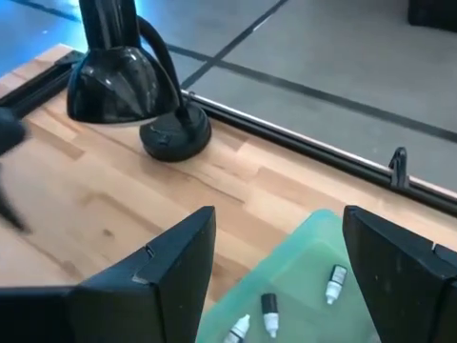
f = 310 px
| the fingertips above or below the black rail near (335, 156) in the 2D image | Below. |
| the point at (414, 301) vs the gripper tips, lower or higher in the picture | Lower. |
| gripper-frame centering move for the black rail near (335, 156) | Right by 0.120 meters, down by 0.106 meters. |
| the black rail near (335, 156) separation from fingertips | 0.426 meters. |
